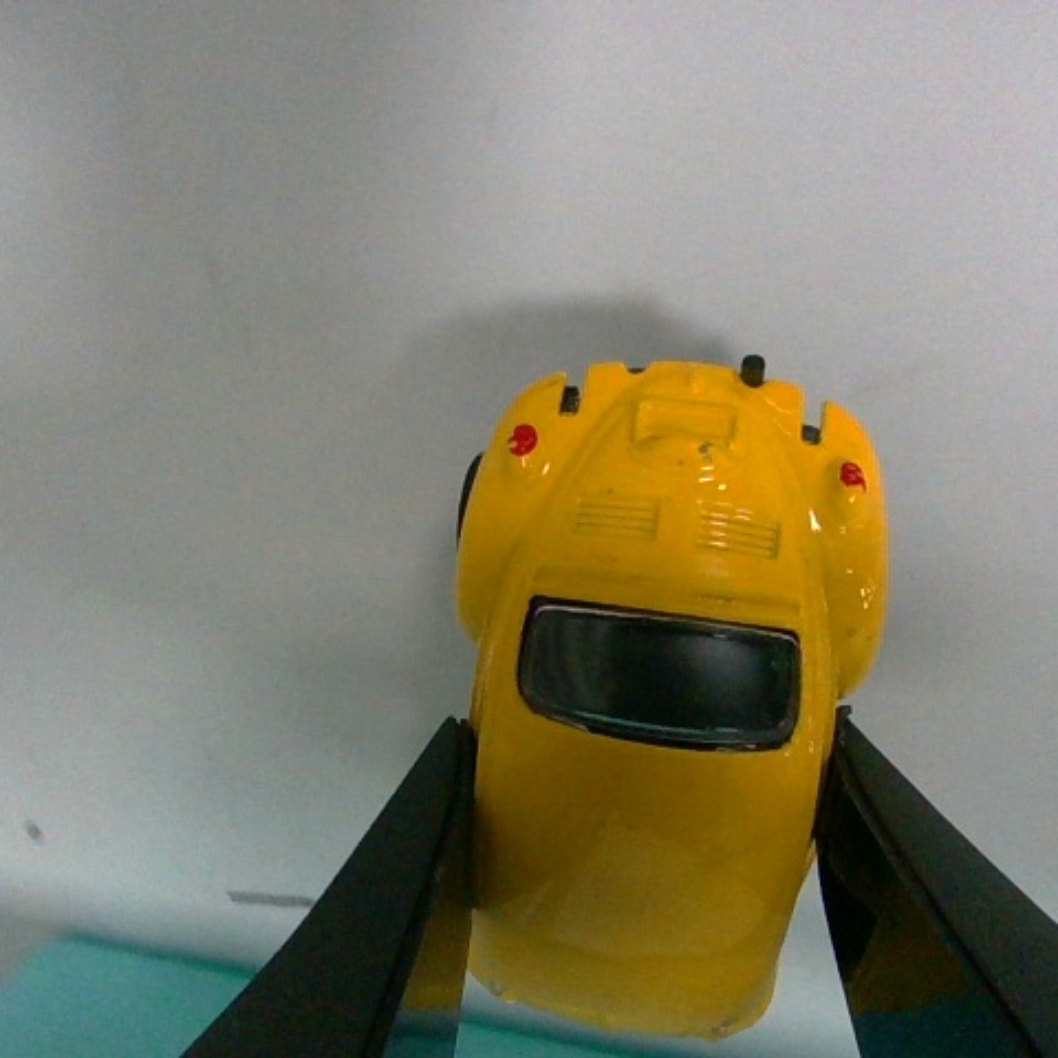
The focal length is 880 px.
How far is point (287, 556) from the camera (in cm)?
15.3
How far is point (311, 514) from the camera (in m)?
0.148
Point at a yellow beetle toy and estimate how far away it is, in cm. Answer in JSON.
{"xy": [668, 686], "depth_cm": 8.0}
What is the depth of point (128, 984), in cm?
21.7
